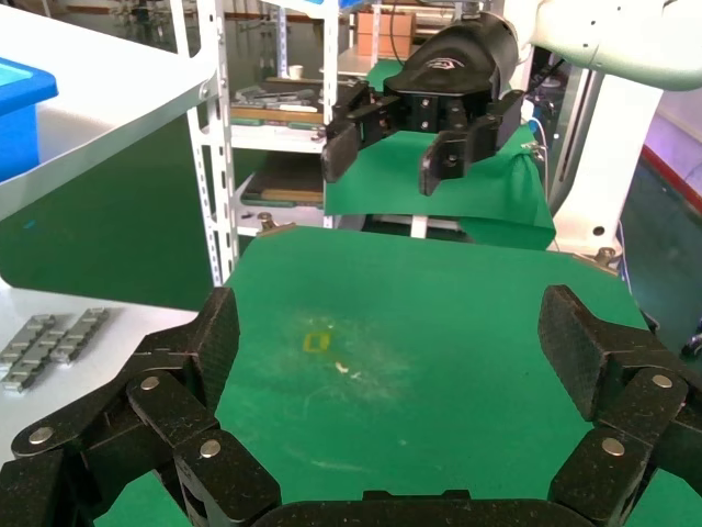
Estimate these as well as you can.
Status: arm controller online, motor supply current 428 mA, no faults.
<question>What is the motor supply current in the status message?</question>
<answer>The motor supply current is 428 mA.</answer>
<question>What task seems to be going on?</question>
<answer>No clear task is under way, as the gripper is open and empty over a green surface.</answer>
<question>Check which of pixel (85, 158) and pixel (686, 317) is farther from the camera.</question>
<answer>pixel (686, 317)</answer>
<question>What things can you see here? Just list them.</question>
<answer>Black grippers, green surfaces, white shelving, blue bin, grey metal pieces, cardboard boxes</answer>
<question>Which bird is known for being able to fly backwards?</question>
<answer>The hummingbird</answer>
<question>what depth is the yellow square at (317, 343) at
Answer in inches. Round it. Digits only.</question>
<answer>23</answer>
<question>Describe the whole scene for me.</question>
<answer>The view looks past a pair of open black gripper fingers at a worn green surface with a small yellow square outline on it. Another black gripper on a pale robot arm hangs beyond it, over more green material. White shelving stands behind, with a blue bin and some grey metal pieces on white surfaces to the left.</answer>
